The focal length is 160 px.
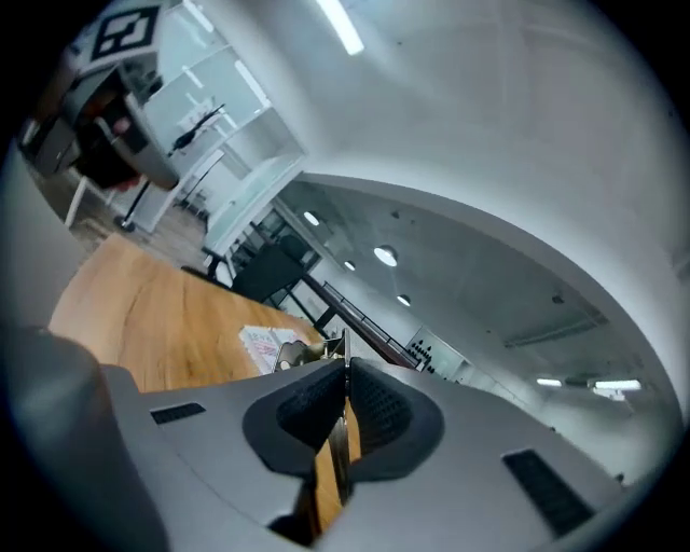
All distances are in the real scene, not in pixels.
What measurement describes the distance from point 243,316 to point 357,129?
3696 millimetres

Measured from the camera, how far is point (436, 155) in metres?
1.530

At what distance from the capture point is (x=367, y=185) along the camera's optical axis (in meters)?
1.833

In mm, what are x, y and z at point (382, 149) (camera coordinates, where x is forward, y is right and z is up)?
(1992, 469, 1866)

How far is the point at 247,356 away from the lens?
0.374m

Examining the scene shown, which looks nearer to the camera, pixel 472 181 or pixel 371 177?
pixel 472 181

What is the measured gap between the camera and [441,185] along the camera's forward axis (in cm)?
131.1

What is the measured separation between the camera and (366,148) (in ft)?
7.144

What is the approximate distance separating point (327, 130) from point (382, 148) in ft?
3.895

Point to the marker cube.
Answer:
(124, 32)

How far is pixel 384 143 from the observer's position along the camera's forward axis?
205.0cm

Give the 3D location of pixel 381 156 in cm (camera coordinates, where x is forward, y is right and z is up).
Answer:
(189.5, 42.3, 163.6)

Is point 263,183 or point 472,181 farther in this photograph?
point 263,183

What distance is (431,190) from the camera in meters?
1.326

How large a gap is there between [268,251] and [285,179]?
5.933ft

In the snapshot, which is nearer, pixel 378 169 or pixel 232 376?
pixel 232 376

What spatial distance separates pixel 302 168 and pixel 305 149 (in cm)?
34.3

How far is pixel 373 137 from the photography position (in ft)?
7.511
